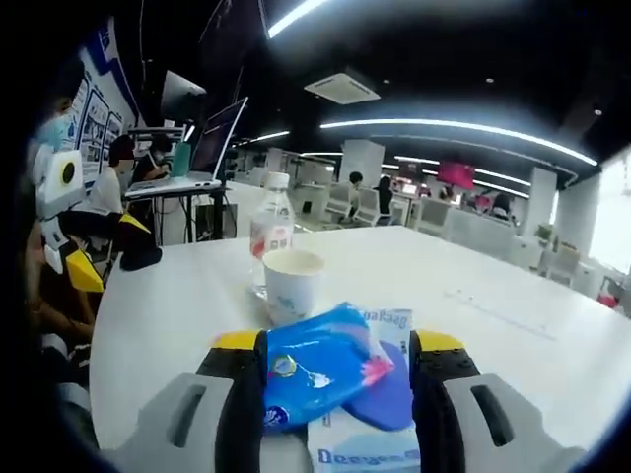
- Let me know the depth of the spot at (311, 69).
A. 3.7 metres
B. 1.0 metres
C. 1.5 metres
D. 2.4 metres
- D. 2.4 metres
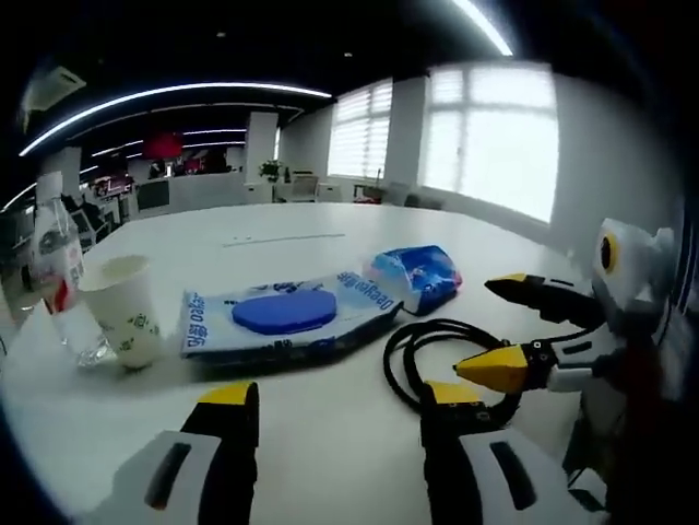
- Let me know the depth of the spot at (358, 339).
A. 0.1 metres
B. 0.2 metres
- B. 0.2 metres
